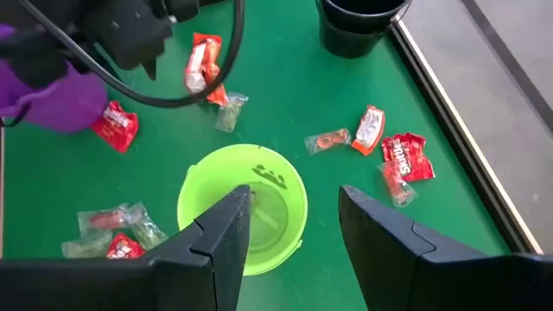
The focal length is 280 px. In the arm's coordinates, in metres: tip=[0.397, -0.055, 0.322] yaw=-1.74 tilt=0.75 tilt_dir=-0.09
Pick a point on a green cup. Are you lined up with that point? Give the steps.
Green cup: pixel (275, 216)
Going straight down, the gripper lands at: (298, 250)
Offset right in the image ≈ -0.034 m
Offset up in the image ≈ 0.049 m
Image right, in the arm's axes = (cos(yaw), sin(yaw)) = (cos(-1.74), sin(-1.74)) = (-0.168, -0.986)
Image up, in the arm's axes = (-sin(yaw), cos(yaw)) = (0.986, -0.168)
Move = offset right · image right + offset up · image up = -0.034 · (-0.168, -0.986) + 0.049 · (0.986, -0.168) = (0.054, 0.025) m
Goal = tip + move = (0.397, -0.055) + (0.054, 0.025) = (0.451, -0.030) m
Length of the move = √(0.054² + 0.025²) = 0.060 m
Lined up (within 0.02 m)? 0.060 ≥ 0.02, so no
